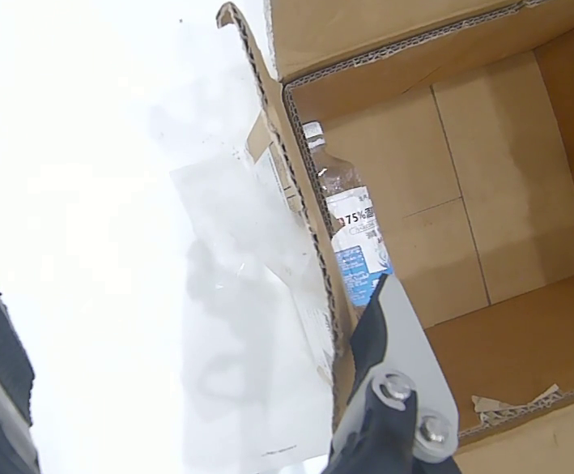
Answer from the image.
Would you say the spot at pixel column 491, row 84 lies more than 20 cm from where the camera is? Answer yes or no. yes
80 cm — is the spot at pixel column 517, row 94 closer than that to the camera? Answer yes or no. yes
Estimate the camera's range to the spot at pixel column 559, row 243. around 44 cm
Any idea how far the spot at pixel column 340, row 8 is from the spot at pixel column 404, row 40? around 5 cm
